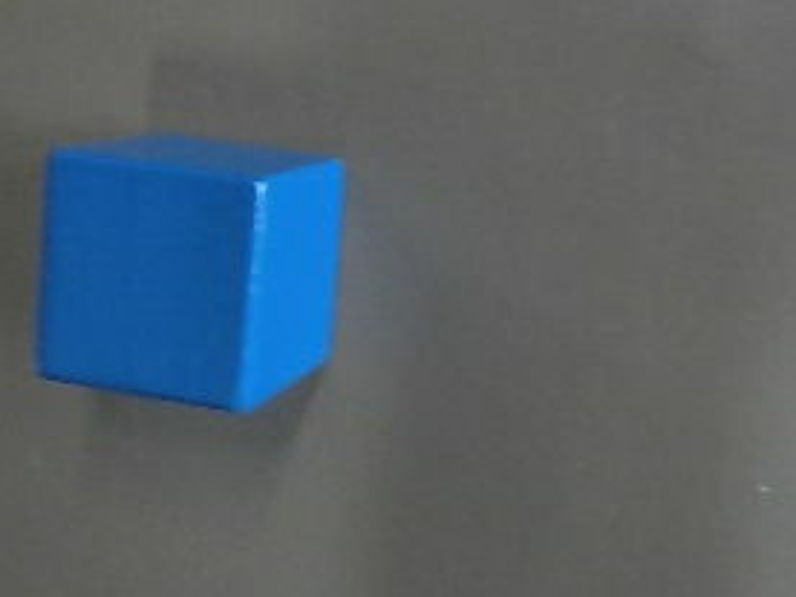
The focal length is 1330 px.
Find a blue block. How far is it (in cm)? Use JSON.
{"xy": [188, 246], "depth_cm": 27.6}
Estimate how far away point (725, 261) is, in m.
0.308
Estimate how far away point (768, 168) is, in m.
0.304
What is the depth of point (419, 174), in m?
0.318
